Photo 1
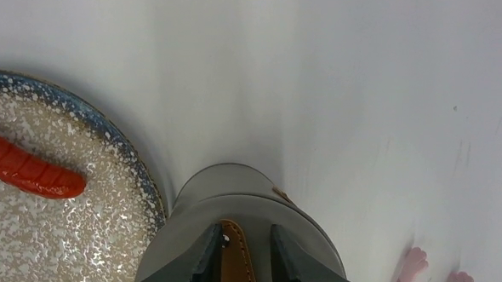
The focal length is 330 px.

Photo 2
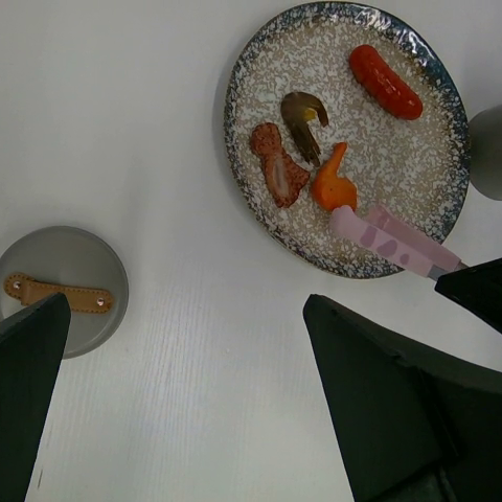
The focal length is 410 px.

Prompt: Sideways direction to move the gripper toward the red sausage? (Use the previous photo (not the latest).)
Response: left

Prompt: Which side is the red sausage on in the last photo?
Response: right

